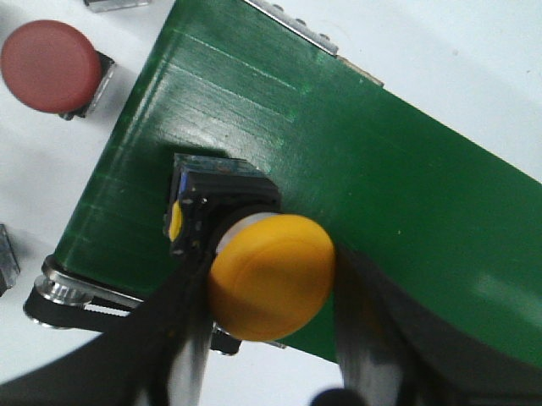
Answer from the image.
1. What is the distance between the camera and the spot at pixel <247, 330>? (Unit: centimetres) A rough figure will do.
12
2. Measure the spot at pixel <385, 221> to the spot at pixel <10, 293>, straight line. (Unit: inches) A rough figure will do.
9
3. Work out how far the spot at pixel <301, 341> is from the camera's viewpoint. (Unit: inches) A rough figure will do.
9
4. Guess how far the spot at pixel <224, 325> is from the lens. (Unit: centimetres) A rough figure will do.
12
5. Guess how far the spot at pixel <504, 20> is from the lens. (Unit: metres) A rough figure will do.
0.31
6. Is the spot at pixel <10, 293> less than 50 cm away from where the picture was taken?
yes
